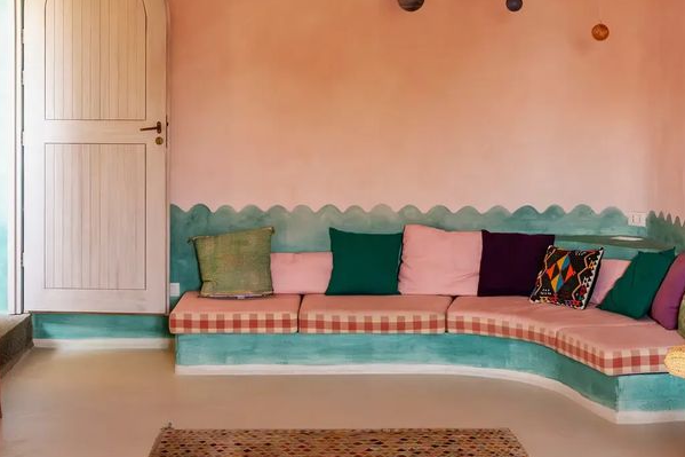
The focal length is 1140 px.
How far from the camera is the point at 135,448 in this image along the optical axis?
17.6ft

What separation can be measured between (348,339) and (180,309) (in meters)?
1.02

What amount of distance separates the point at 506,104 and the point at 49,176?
3005 millimetres

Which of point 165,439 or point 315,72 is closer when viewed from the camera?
point 165,439

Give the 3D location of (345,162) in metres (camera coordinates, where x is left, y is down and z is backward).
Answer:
(-0.02, -0.44, -7.44)

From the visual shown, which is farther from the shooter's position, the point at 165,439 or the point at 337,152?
the point at 337,152

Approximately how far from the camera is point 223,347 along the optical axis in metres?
6.84

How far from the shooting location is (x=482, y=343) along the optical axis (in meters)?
6.81

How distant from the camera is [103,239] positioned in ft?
24.1

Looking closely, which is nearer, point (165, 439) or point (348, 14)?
point (165, 439)

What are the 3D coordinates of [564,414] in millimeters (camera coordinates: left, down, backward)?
(-1158, 963, -5990)

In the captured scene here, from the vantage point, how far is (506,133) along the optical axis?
24.4 feet

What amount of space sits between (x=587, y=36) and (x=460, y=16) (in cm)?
84

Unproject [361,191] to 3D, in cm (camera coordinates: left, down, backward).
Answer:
(-13, -24, -746)

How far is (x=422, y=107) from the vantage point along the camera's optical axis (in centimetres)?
743

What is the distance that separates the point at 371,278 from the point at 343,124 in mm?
1031

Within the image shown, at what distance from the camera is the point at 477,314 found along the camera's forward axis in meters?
6.71

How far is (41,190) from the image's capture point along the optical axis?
7.37 meters

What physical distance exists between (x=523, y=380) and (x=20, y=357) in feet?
10.1

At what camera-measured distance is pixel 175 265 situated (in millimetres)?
7494

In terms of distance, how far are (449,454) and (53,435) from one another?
6.26ft
